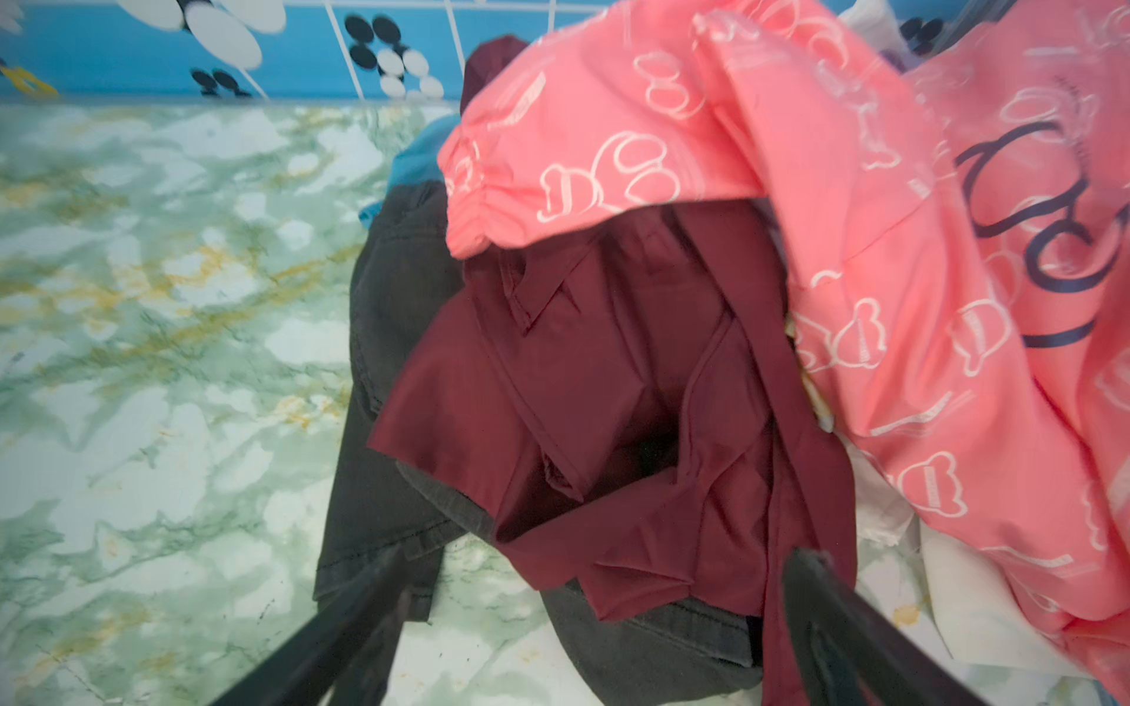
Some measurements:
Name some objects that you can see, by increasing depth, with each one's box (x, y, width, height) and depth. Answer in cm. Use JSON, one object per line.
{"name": "maroon cloth garment", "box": [370, 201, 486, 502], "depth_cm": 17.3}
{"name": "dark gray pants", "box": [315, 182, 446, 524], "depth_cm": 25.5}
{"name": "white cloth", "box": [920, 524, 169, 154], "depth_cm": 26.1}
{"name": "blue cloth", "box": [358, 114, 102, 116], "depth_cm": 34.2}

